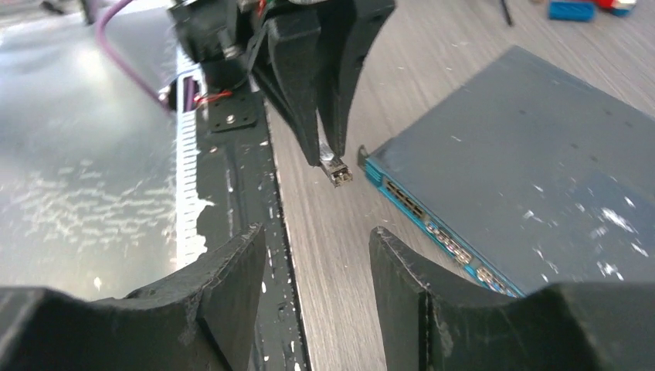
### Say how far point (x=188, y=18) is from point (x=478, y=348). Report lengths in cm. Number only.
44.5

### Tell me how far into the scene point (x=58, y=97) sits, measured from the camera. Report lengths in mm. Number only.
539

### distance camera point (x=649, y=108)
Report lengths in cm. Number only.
43.9

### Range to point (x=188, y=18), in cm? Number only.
39.0

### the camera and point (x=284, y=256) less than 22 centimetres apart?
Nope.

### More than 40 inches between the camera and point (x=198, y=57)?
Nope.

